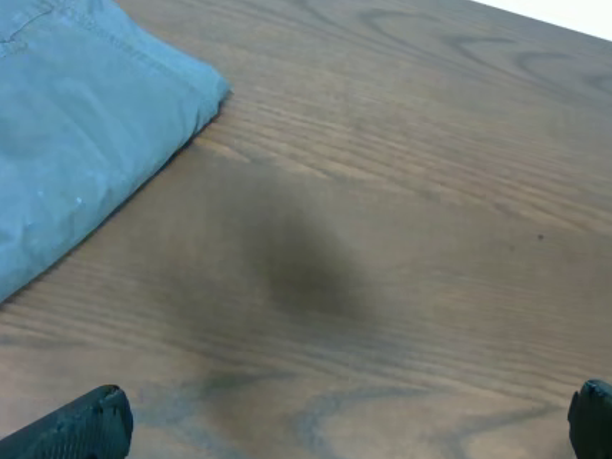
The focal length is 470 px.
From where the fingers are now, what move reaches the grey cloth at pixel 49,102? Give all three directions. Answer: Left 0.225 m, up 0.016 m, forward 0.282 m
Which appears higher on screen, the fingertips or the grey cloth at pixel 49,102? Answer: The grey cloth at pixel 49,102
